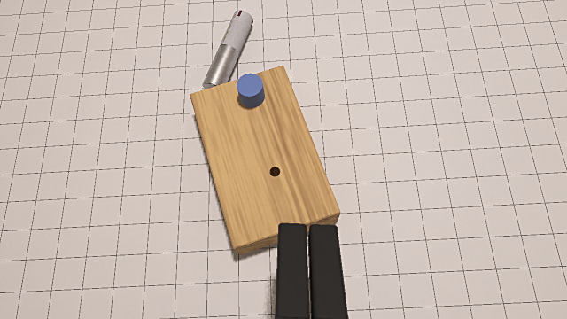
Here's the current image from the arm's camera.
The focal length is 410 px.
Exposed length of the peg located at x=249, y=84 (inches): 0.4 inches
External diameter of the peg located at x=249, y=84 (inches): 0.4 inches
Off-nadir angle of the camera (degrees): 20°
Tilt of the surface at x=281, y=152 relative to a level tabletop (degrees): 0°
